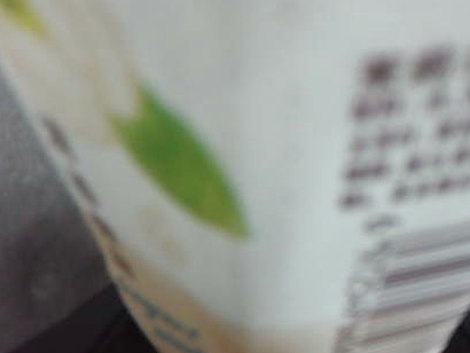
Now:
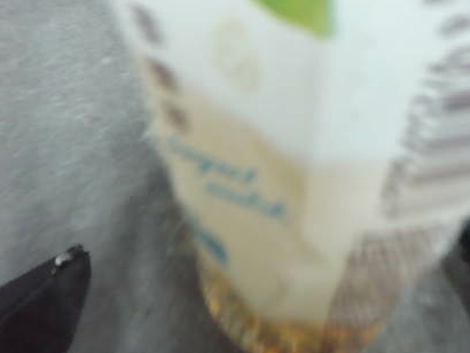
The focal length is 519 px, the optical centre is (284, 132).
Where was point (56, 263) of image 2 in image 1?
on the gripper
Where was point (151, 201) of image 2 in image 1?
hidden
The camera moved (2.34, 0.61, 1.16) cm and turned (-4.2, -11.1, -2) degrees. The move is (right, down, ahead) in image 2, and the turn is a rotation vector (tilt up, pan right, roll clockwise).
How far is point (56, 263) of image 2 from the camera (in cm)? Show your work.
Same point in image 1: it moves with the camera, so can't triangulate
Depth ≈ 11.0 cm
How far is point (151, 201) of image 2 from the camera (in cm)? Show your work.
Same point in image 1: hidden, so can't triangulate
Depth ≈ 19.3 cm
